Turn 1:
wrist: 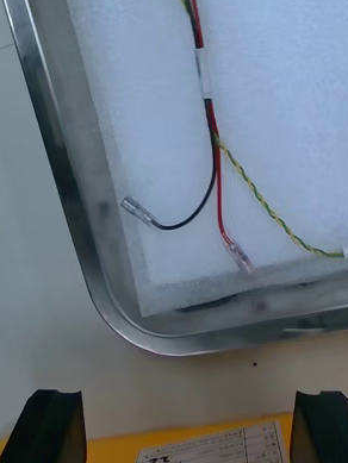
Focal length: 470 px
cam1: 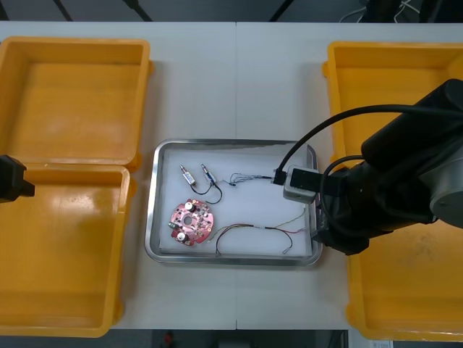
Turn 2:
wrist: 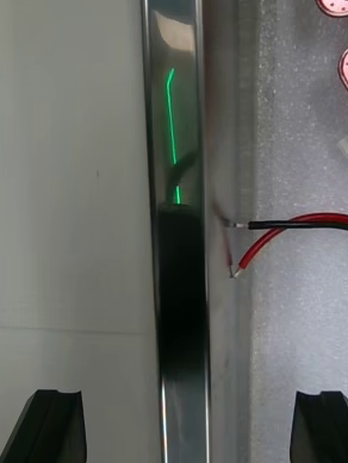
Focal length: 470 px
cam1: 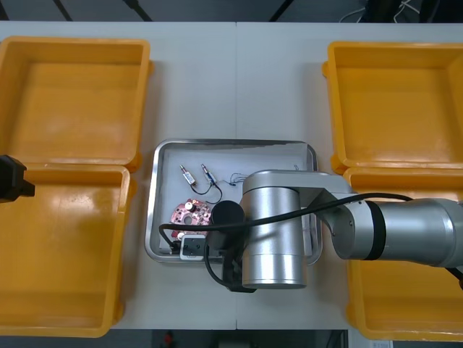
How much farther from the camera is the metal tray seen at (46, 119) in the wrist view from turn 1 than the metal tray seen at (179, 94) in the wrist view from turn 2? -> 4.7 in
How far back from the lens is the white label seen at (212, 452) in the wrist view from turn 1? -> 9.1 in
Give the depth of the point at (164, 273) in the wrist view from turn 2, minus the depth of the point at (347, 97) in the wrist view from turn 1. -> -3.9 in
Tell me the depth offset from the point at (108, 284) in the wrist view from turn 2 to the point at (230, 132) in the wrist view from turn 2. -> -1.4 in
